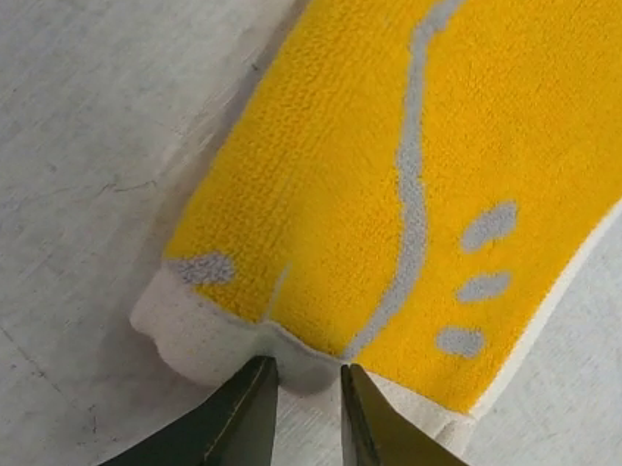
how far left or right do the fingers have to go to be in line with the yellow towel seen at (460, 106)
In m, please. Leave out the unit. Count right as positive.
0.038
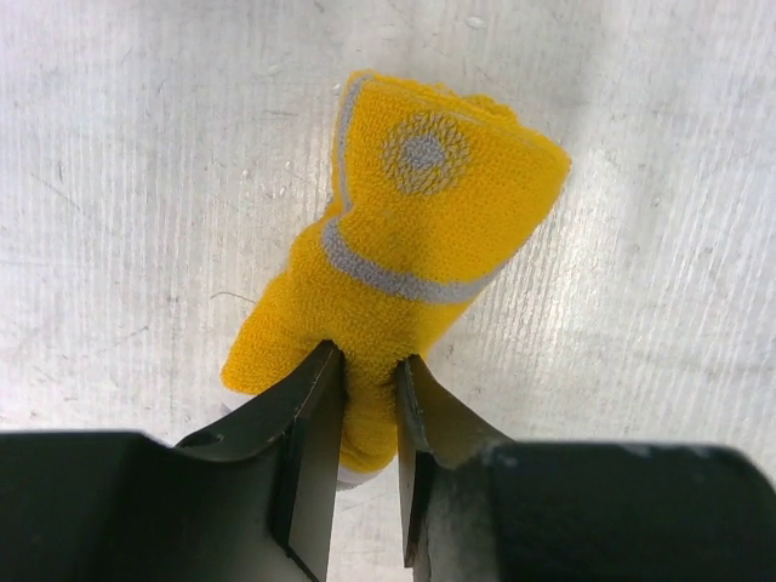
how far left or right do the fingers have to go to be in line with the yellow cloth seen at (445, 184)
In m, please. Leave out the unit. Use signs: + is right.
0.018
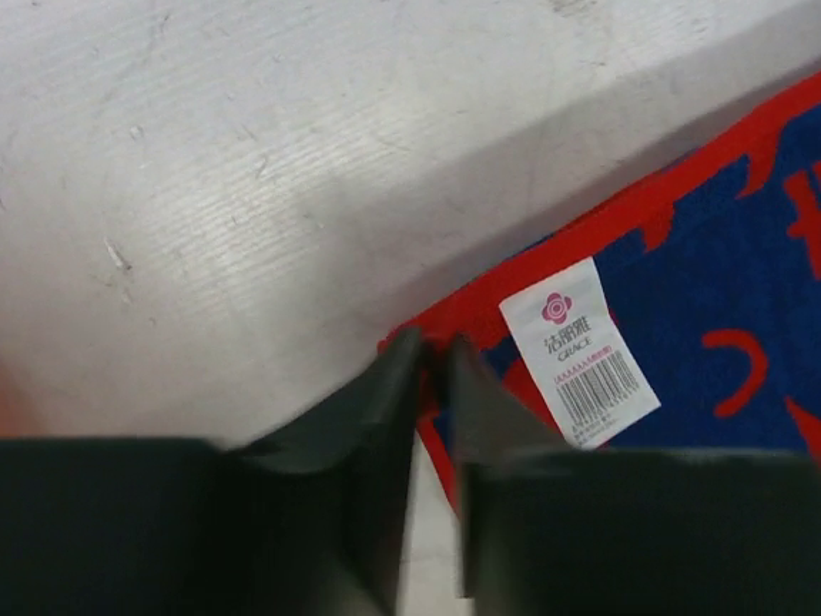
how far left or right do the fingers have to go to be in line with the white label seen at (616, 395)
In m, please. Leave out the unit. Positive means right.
0.073
